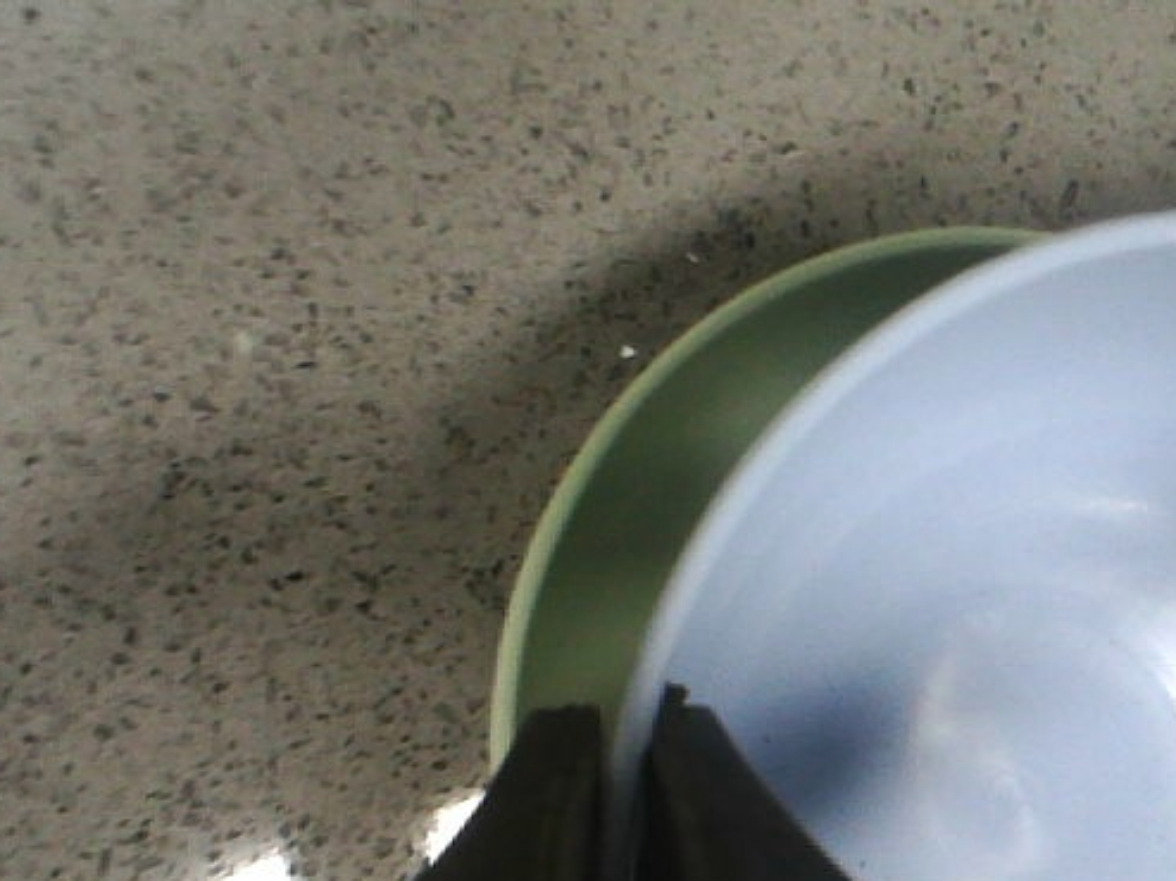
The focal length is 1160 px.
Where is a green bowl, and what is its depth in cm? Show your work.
Position in the image: (627, 505)
Opposite edges: (491, 705), (896, 236)
Size in pixels = sqrt((896 - 491)**2 + (705 - 236)**2) = 620 px
Real size ~ 8.6 cm
Depth = focal length * real size / size in pixels = 1160 * 8.6 / 620 = 16.1 cm
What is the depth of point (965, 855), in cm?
16.1
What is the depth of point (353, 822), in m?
0.197
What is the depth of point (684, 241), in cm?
20.8
